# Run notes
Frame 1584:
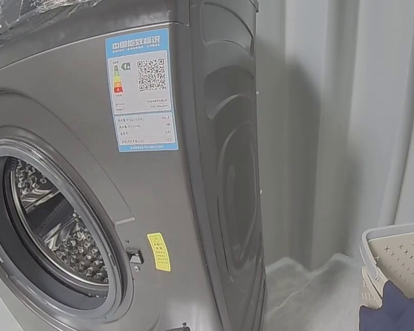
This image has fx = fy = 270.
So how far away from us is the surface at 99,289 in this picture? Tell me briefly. Its depth is about 20.1 inches.
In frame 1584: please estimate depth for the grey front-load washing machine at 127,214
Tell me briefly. About 12.7 inches.
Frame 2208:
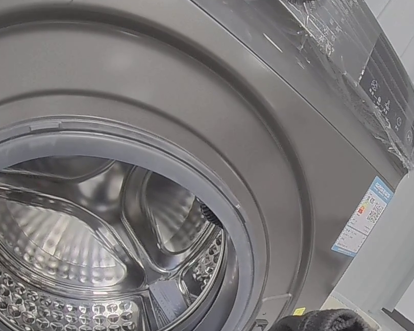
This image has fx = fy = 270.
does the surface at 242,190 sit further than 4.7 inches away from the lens Yes
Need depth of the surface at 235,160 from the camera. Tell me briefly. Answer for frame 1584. I'd estimate 17.0 inches.
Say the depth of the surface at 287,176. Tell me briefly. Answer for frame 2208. Estimated at 9.7 inches.
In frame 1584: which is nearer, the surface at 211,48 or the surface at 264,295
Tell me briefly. Going with the surface at 211,48.
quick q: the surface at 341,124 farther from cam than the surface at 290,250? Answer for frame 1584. No
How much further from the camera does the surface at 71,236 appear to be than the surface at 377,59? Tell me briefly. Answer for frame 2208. Depth difference is 10.7 inches.
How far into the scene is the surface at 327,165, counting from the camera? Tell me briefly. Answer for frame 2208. The camera is 9.6 inches from the surface at 327,165.
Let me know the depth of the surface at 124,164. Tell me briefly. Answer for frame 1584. It's roughly 11.5 inches from the lens.
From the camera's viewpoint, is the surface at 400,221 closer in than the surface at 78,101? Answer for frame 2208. No
